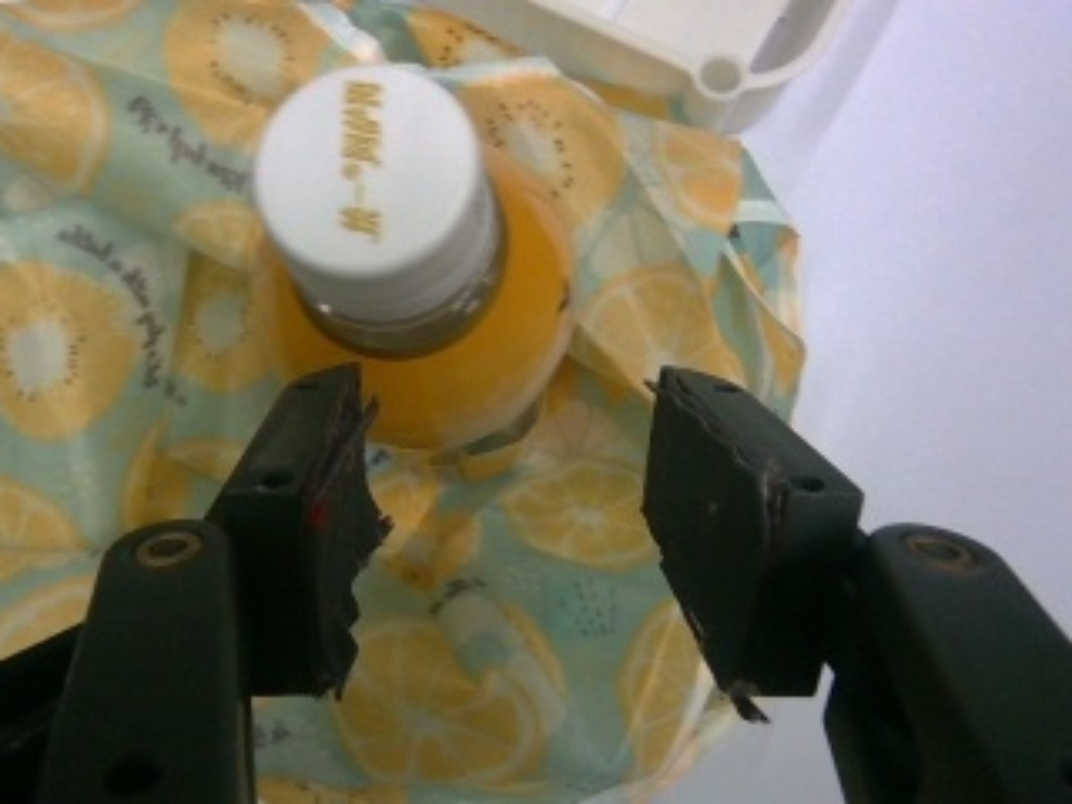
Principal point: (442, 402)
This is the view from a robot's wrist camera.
Estimate where the small bottle is relative to the camera in 3D, returning x, y, z in cm with axes x right, y down, z forward. -> [-0.4, -1.5, 9.4]
